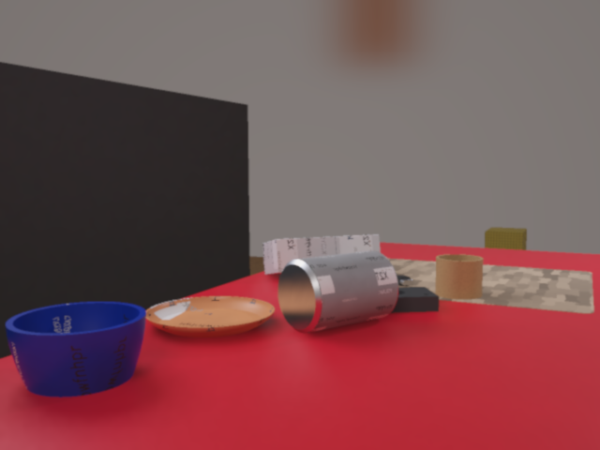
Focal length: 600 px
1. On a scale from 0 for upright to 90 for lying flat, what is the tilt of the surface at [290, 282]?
~0 degrees
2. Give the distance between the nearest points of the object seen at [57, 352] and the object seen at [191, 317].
~6.2 centimeters
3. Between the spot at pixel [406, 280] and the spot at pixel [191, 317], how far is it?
~31.3 centimeters
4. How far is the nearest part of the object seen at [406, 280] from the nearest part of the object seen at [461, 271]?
~4.1 centimeters
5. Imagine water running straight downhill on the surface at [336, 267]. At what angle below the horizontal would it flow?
~37 degrees
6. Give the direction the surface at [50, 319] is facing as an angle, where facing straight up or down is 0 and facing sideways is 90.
~83 degrees
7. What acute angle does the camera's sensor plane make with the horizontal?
~84 degrees
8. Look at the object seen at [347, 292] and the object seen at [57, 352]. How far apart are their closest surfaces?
~16.0 centimeters
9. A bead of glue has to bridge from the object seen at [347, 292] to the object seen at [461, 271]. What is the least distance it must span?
~13.0 centimeters
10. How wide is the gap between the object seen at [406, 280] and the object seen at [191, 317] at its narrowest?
~23.0 centimeters
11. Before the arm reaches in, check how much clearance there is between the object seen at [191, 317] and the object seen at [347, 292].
~0.8 centimeters
